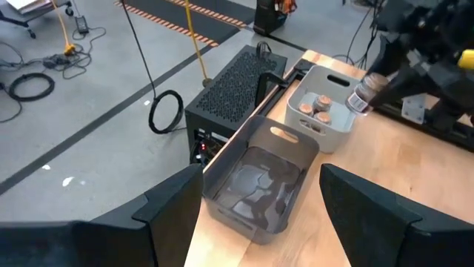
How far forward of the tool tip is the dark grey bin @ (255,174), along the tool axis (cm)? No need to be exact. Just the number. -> 32
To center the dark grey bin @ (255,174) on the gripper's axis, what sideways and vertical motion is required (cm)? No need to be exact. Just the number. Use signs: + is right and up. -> [2, -17]
